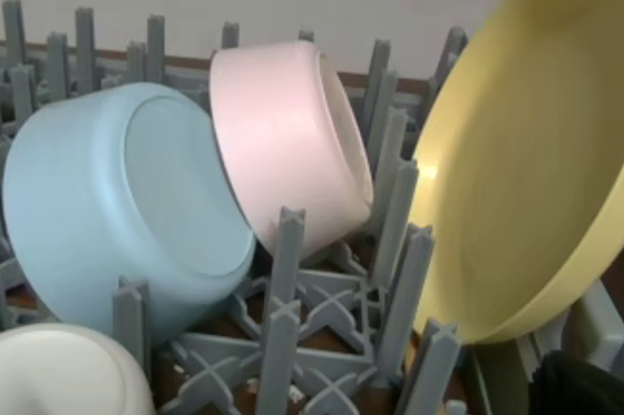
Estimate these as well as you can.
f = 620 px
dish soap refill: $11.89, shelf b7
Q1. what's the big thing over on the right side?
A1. a yellow plate or shallow dish

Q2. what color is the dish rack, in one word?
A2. gray

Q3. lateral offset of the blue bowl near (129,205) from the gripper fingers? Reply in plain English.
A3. 0.04 m left, more or less.

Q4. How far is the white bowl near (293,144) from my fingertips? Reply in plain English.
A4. About 0.19 m.

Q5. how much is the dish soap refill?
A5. the dish soap refill is $11.89.

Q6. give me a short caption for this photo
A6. pastel dishes in a drying rack

